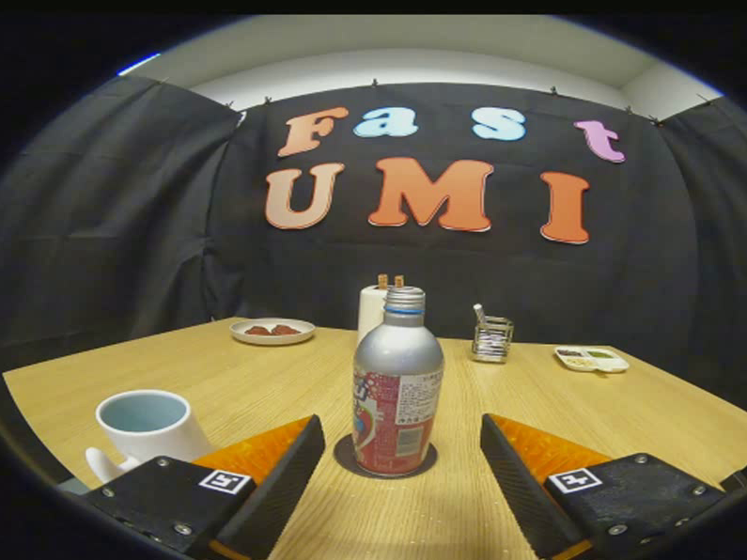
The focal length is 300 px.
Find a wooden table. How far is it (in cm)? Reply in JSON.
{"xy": [368, 528], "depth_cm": 15.9}
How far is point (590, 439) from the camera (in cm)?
27.4
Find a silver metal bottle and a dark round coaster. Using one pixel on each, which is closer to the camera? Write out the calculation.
Silver metal bottle: pixel (397, 387), depth ≈ 21.9 cm
Dark round coaster: pixel (346, 457), depth ≈ 26.1 cm
Depths: 21.9 < 26.1
Closer: silver metal bottle
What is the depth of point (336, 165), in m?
0.88
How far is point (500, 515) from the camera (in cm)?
17.1
